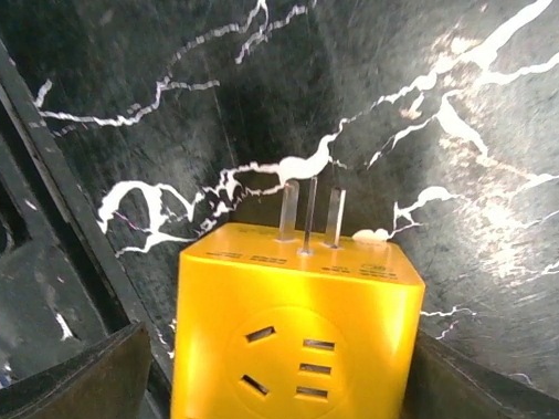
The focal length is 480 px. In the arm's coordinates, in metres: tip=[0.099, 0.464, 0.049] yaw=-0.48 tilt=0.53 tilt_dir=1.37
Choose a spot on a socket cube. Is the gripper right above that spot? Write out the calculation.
Socket cube: pixel (298, 364)
Spot straight below the gripper: (269, 331)
Error right in the image ≈ 0.011 m
Error up in the image ≈ 0.008 m (as if seen from straight overhead; perspective puts the point's pixel below the landing spot)
Image right, in the arm's axes = (cos(yaw), sin(yaw)) = (cos(-0.48), sin(-0.48)) = (0.887, -0.462)
Image up, in the arm's axes = (-sin(yaw), cos(yaw)) = (0.462, 0.887)
Move = error right · image right + error up · image up = 0.011 · (0.887, -0.462) + 0.008 · (0.462, 0.887) = (0.013, 0.002) m
Target = tip + move = (0.099, 0.464) + (0.013, 0.002) = (0.112, 0.466) m
Distance to move = √(0.013² + 0.002²) = 0.013 m
Lined up (within 0.02 m)? 0.013 < 0.02, so yes
